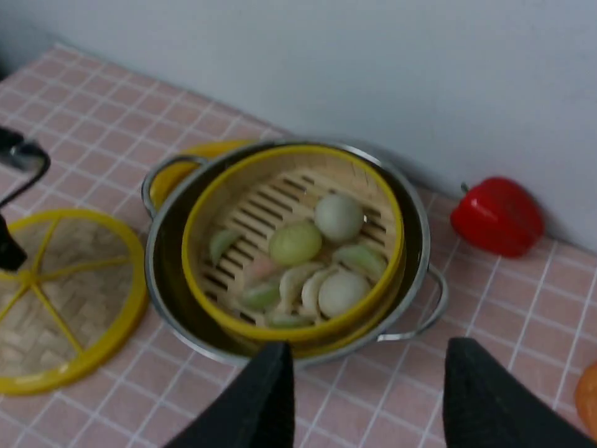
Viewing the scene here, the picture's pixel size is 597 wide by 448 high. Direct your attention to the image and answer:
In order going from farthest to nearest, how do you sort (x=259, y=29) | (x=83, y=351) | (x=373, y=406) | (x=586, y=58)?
(x=259, y=29), (x=83, y=351), (x=373, y=406), (x=586, y=58)

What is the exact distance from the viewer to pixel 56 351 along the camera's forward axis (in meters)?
0.57

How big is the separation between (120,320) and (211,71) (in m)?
0.34

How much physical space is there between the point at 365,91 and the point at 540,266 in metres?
0.27

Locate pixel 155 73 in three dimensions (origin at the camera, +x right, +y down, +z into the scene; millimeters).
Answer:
(-201, -212, 826)

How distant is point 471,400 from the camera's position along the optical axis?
9.2 centimetres

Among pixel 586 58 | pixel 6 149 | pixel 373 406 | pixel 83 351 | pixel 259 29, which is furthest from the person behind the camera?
pixel 259 29

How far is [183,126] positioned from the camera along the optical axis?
2.531 ft

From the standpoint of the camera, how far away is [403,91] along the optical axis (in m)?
0.57

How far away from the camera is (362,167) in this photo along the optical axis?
1.919 feet

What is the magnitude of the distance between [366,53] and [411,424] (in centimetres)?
35.8

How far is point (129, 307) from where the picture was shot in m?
0.59

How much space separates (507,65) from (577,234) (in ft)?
0.72

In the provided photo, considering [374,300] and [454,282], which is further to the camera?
[454,282]

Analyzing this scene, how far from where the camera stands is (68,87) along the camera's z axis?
0.84 m

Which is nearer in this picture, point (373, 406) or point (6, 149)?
point (6, 149)

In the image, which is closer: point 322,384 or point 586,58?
point 586,58

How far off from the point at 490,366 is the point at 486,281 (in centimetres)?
51.2

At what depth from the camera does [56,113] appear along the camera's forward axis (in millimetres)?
813

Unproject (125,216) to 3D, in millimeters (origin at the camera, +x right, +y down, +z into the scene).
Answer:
(-204, -9, 692)

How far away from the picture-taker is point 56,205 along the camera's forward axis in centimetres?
71.5

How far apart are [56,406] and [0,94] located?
0.49 meters

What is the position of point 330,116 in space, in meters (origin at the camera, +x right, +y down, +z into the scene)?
(0.038, -0.128, 0.672)
